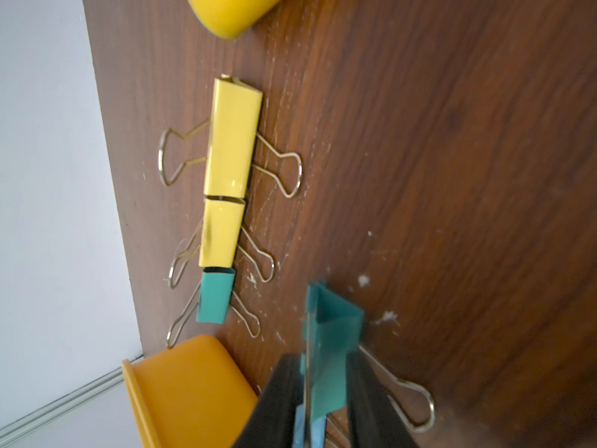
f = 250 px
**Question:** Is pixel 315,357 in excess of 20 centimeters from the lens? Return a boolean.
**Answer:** False

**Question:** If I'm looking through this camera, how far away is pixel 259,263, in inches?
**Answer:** Approx. 6.2 inches.

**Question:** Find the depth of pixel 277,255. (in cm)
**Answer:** Approx. 14.2 centimeters.

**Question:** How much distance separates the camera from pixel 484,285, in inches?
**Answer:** Approx. 2.7 inches.

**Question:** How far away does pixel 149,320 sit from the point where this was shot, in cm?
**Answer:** Approx. 51.0 centimeters.

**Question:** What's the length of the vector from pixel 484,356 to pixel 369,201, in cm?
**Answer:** Approx. 5.7 centimeters.

